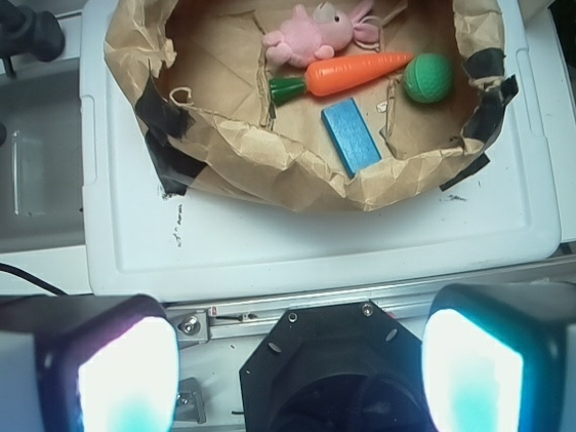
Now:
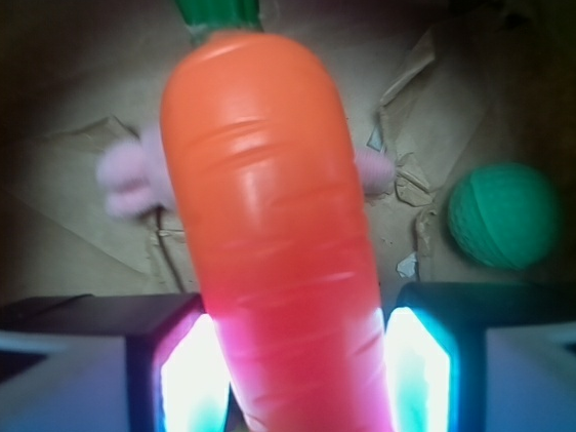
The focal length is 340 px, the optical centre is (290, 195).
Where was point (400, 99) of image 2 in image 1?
[389, 28]
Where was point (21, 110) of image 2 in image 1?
[208, 0]
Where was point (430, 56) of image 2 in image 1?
[404, 6]
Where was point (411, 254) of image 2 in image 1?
[385, 100]
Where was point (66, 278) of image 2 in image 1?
[211, 84]
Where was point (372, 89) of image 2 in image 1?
[377, 22]
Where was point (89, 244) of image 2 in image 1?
[227, 69]
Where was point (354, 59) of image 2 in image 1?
[370, 7]
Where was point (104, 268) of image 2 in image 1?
[232, 81]
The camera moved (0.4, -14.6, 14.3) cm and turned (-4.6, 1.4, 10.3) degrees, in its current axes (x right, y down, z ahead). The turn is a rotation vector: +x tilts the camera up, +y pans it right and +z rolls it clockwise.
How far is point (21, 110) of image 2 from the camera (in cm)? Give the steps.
Match in image 1: (208, 0)
Lens distortion: too large to triangulate
Depth ≈ 14.0 cm
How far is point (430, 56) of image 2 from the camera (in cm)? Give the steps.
Match in image 1: (404, 6)
Lens distortion: too large to triangulate
Depth ≈ 12.8 cm
